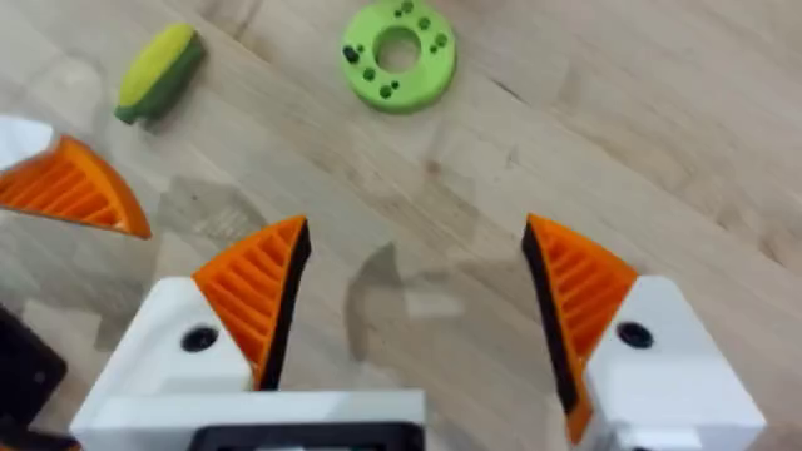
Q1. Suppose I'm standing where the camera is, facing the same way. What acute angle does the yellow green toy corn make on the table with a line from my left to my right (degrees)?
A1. about 58 deg

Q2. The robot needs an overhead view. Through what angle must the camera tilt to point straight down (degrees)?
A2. about 7 deg

